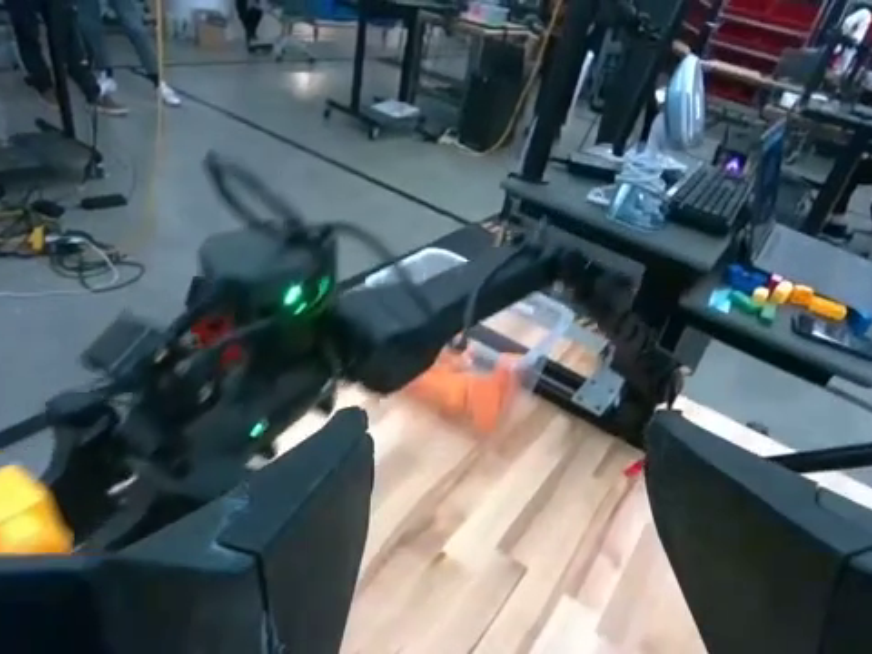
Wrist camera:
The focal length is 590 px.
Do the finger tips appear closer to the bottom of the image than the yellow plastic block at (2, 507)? No
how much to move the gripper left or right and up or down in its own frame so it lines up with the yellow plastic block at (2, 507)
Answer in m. Left: 0.230 m, down: 0.120 m
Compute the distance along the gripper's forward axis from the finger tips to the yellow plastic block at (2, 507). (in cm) 13.8 cm
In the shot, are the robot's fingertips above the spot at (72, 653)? Yes
